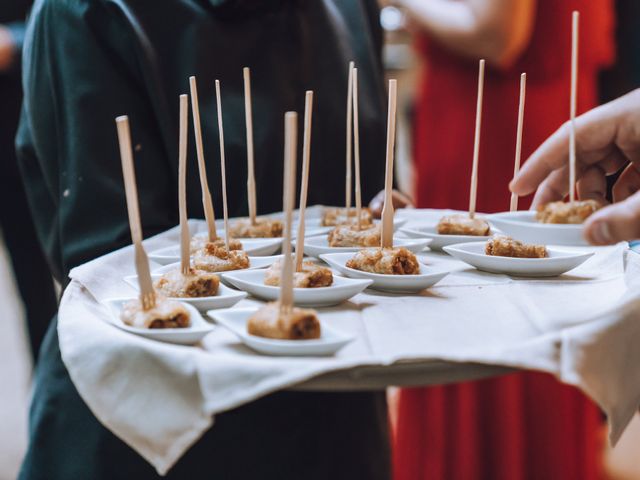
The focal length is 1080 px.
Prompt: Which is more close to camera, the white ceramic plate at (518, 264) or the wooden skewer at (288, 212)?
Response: the wooden skewer

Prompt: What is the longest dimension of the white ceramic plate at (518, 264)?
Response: about 10.9 cm

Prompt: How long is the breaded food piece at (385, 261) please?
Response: about 5.2 cm

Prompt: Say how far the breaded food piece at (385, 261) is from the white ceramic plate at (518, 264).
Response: about 10.2 cm

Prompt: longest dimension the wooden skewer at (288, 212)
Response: about 12.5 cm

